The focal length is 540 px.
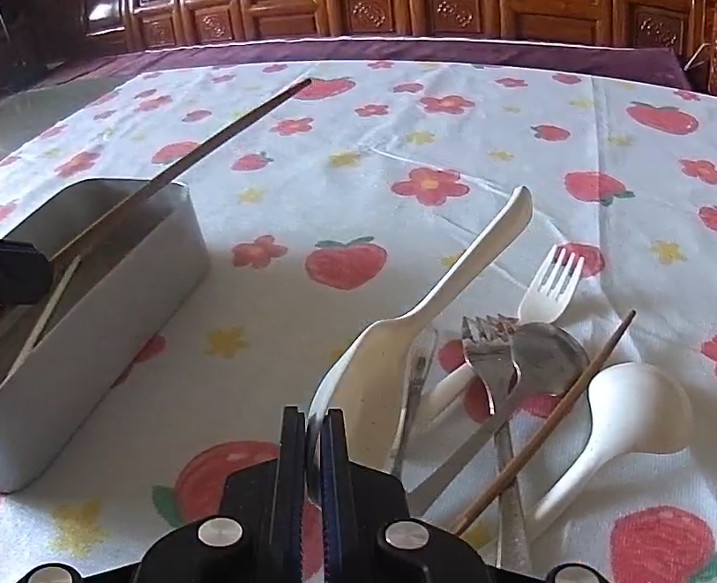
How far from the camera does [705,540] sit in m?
0.168

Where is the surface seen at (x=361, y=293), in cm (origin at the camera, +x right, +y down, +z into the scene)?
(0.2, 0.1, 30.7)

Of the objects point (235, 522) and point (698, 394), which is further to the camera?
point (698, 394)

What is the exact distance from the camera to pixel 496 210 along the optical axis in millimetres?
362

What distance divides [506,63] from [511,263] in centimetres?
80.4

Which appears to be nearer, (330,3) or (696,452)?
(696,452)

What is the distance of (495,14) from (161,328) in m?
1.149

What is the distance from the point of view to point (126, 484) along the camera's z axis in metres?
0.218

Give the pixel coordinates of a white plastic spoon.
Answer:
(429,298)

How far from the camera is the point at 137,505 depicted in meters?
0.209

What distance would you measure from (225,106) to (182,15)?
1113 mm

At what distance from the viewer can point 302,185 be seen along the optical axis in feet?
1.356

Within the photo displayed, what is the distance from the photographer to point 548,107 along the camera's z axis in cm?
50.4

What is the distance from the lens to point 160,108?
629 millimetres

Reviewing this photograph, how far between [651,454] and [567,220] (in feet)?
0.603

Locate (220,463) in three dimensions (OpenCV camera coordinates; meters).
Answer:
(-0.060, 0.076, 0.226)

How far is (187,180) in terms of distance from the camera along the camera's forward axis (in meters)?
0.449

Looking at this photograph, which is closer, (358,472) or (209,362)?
(358,472)
